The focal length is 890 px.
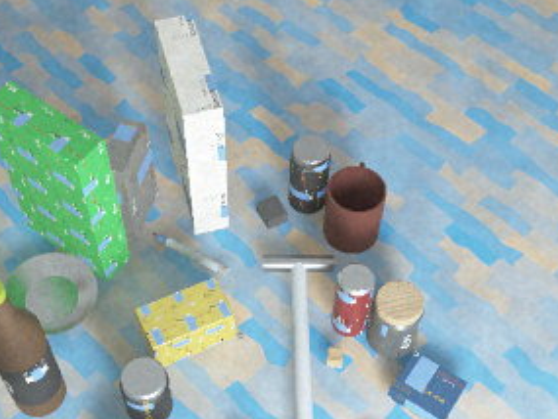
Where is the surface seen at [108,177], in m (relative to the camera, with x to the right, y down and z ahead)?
(-0.238, -0.045, 1.237)

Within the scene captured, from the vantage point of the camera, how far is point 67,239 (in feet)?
4.520

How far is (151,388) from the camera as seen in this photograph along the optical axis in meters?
1.187

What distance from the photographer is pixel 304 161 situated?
1.369 m

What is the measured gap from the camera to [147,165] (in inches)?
55.34

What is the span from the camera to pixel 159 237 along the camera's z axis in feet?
4.704

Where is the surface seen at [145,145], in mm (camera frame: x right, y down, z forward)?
(-206, -98, 1372)

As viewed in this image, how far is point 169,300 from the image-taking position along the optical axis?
129.9 cm

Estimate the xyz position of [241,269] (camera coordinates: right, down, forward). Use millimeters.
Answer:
(-60, 95, 1416)

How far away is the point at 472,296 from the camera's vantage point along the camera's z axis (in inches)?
55.01

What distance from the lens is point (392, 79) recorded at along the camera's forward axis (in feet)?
5.449

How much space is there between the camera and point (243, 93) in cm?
163.4
